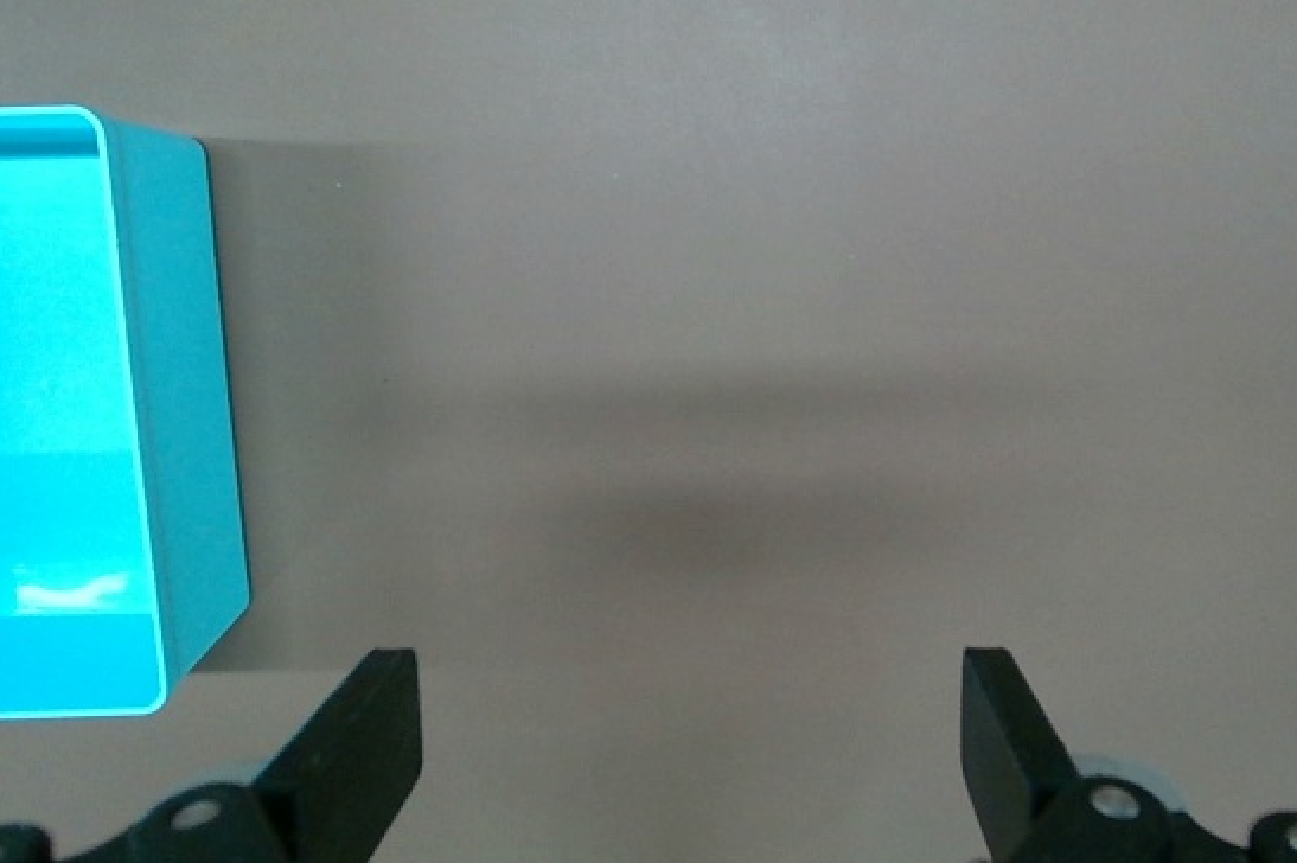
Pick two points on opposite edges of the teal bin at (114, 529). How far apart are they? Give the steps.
Physical size ≈ 31.6 cm
Opposite edges: (117, 122), (117, 712)
Size in the image = 712 - 122 = 590 px
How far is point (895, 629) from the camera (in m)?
0.59
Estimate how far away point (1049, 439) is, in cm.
57.6
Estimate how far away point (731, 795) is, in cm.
61.2
